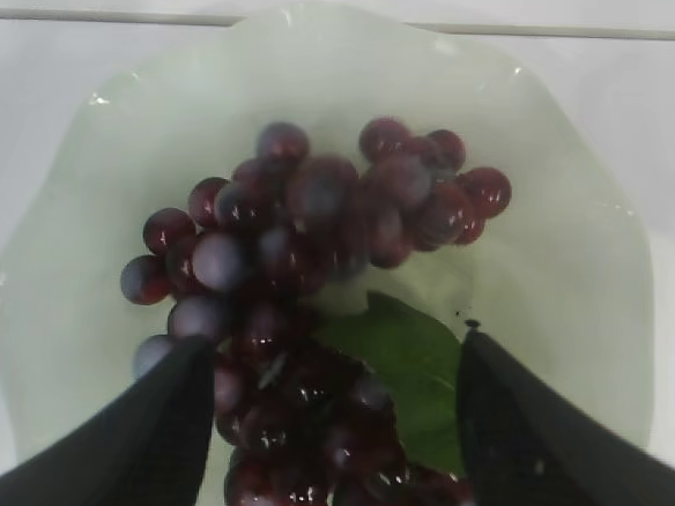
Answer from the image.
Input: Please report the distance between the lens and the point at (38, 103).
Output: 23.1 centimeters
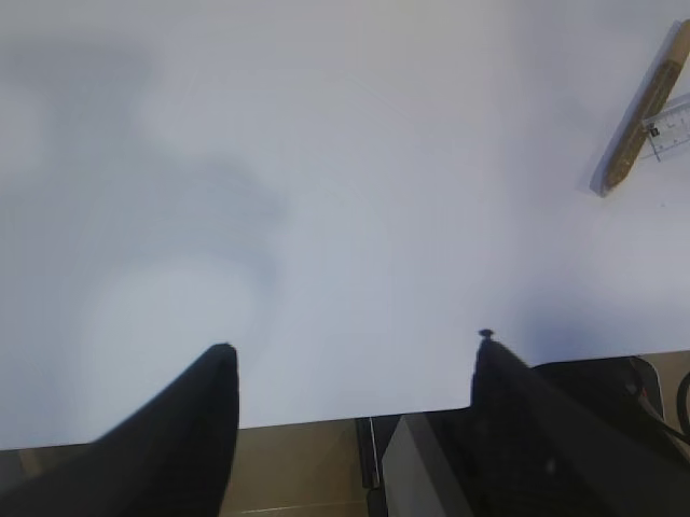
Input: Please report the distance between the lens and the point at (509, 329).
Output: 35.5 centimeters
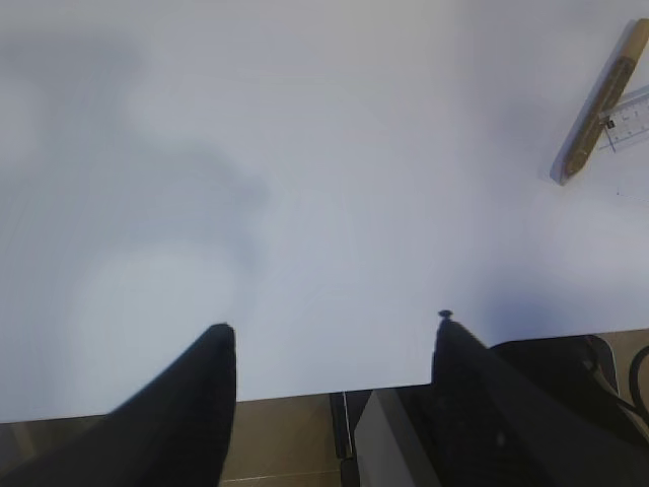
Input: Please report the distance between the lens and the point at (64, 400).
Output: 35.1 centimeters
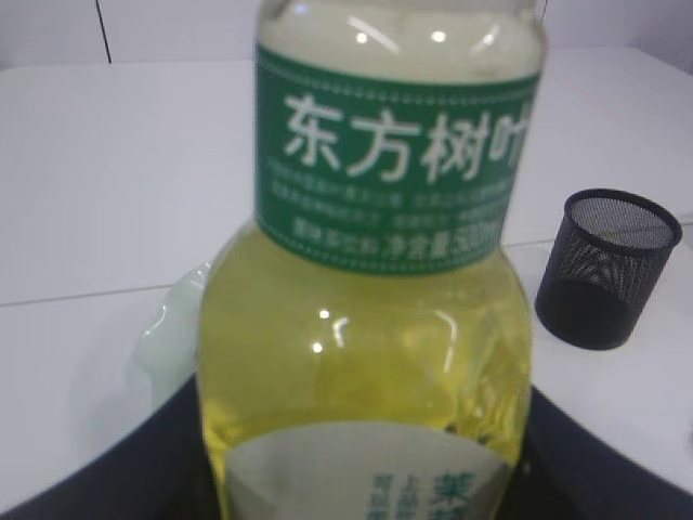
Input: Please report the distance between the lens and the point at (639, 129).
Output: 77.2 centimeters
